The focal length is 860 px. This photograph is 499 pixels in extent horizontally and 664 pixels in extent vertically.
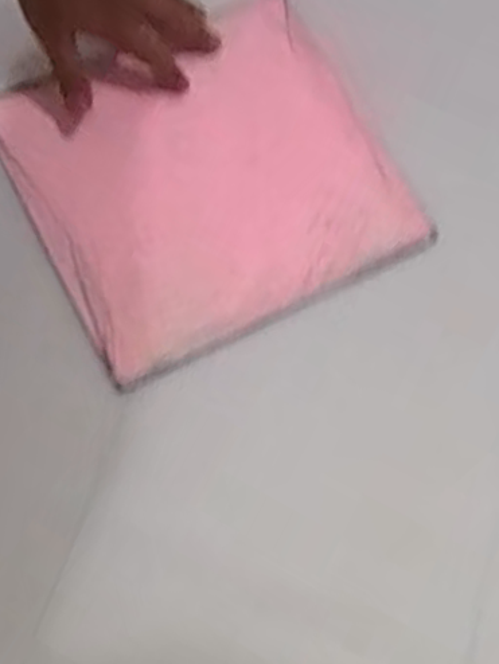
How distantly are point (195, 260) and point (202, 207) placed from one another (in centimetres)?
4.0

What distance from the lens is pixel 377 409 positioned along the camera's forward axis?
0.585 metres

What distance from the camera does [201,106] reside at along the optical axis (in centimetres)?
63.9

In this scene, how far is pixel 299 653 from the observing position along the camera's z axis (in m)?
0.512

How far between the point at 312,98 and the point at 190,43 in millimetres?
100

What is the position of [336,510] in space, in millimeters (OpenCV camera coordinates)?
(56, 115, 555)

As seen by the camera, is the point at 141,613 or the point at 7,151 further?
the point at 7,151

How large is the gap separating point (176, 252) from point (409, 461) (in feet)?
0.703

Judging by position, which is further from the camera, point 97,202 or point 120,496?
point 97,202

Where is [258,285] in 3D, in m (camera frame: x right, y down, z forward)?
(0.006, -0.032, 0.603)

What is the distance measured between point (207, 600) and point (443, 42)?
87.0cm

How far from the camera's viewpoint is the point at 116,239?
59.9 centimetres

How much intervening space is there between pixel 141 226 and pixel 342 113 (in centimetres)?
17.5

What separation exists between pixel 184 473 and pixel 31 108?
28.3cm

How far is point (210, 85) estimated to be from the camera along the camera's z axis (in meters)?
0.647

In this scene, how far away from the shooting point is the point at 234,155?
621 mm

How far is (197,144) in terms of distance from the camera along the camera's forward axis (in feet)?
2.048

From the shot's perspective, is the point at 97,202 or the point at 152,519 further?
the point at 97,202

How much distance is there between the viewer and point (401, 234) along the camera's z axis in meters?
0.621

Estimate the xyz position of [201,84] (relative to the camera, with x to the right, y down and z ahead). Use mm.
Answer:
(-36, -186, 647)

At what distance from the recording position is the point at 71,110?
598 millimetres
